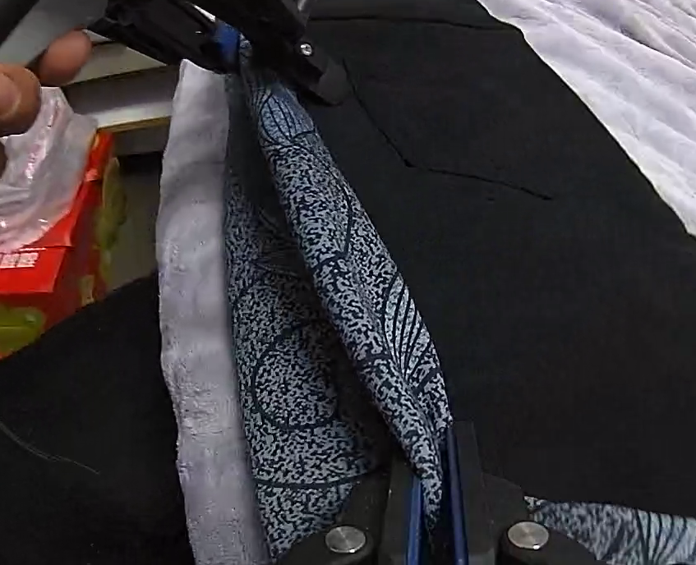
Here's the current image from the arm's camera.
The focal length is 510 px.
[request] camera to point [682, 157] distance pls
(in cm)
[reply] 27.4 centimeters.
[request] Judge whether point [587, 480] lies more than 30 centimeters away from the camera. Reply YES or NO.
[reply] NO.
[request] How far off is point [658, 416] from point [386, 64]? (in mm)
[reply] 209 millimeters.
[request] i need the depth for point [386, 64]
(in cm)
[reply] 24.7 centimeters.
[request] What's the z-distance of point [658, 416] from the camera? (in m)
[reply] 0.141 meters.
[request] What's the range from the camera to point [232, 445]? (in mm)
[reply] 129 millimeters.
